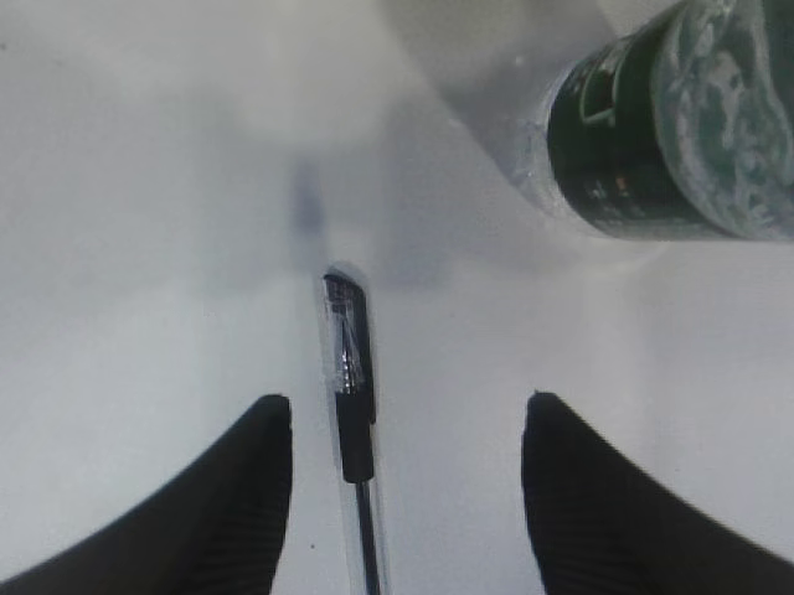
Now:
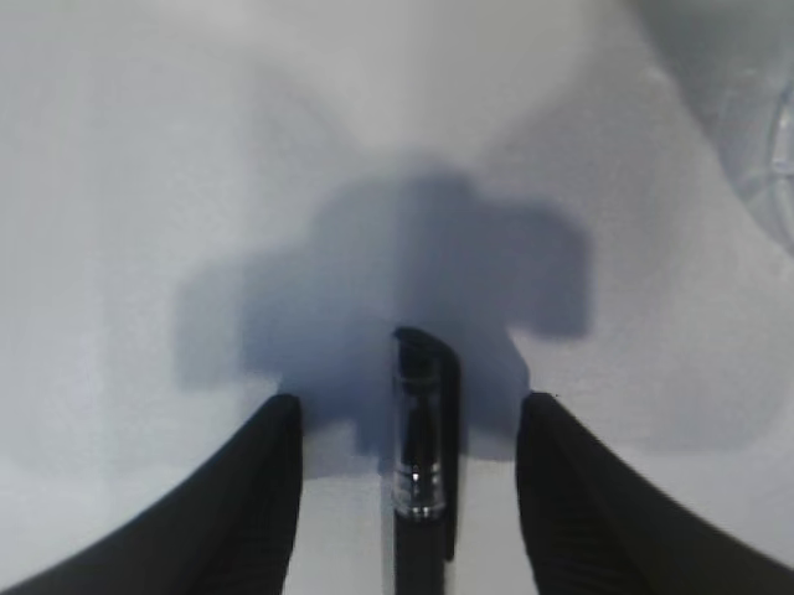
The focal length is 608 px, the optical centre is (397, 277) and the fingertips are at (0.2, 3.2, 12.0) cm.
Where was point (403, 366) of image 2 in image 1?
[330, 294]
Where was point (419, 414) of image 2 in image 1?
[343, 322]
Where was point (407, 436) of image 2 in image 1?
[338, 339]
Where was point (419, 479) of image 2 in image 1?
[348, 366]
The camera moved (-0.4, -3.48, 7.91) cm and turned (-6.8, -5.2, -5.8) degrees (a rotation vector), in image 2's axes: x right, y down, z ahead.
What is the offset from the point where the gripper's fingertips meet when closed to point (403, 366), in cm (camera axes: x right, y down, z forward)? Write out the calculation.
Same point in image 1: (330, 294)
Lens distortion: small
With the camera's turn undone = (330, 294) rotated by (6.8, 5.2, 5.8) degrees = (388, 218)
Disparity in y = 218 − 366 = -148 px
Pixels from centre = 218 − 277 = -59 px
Depth = (focal length × move down − pixels from centre × move ahead) ÷ disparity = (608 × (-3.48) − (-59) × 7.91) ÷ (-148) = (-2115.84 − (-466.69)) ÷ (-148) = -1649.15 ÷ (-148) = 11.1 cm
Right of the camera = (x − centre x) × depth ÷ focal length = (403 − 397) × 11.1 ÷ 608 = 0.1 cm
Down from the camera = (y − centre y) × depth ÷ focal length = (366 − 277) × 11.1 ÷ 608 = 1.6 cm
From the fingertips = (right, down, depth) − fingertips = (0.1, 1.6, 11.1) − (0.2, 3.2, 12.0) = (-0.1, -1.6, -0.9) cm
Between the fingers? maybe
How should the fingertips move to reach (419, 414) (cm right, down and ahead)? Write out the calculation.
Same point in image 1: (343, 322)
Lens distortion: small
With the camera's turn undone = (343, 322) rotated by (6.8, 5.2, 5.8) degrees = (398, 247)
Disparity in y = 247 − 414 = -167 px
Pixels from centre = 247 − 277 = -30 px
Depth = (focal length × move down − pixels from centre × move ahead) ÷ disparity = (608 × (-3.48) − (-30) × 7.91) ÷ (-167) = (-2115.84 − (-237.3)) ÷ (-167) = -1878.54 ÷ (-167) = 11.2 cm
Right of the camera = (x − centre x) × depth ÷ focal length = (419 − 397) × 11.2 ÷ 608 = 0.4 cm
Down from the camera = (y − centre y) × depth ÷ focal length = (414 − 277) × 11.2 ÷ 608 = 2.5 cm
From the fingertips = (right, down, depth) − fingertips = (0.4, 2.5, 11.2) − (0.2, 3.2, 12.0) = (0.2, -0.7, -0.8) cm
Between the fingers? yes
